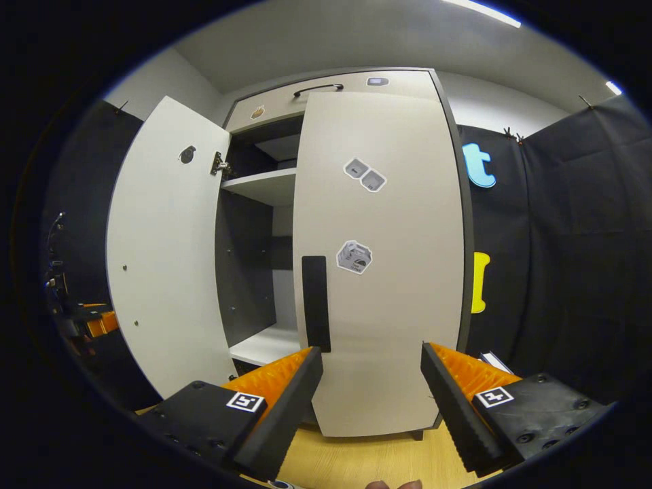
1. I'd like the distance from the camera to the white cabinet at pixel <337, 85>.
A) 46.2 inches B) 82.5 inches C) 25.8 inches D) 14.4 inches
D
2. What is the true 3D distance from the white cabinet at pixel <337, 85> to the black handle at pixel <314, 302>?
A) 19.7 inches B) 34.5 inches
A
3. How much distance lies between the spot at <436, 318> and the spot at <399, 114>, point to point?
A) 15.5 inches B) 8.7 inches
A
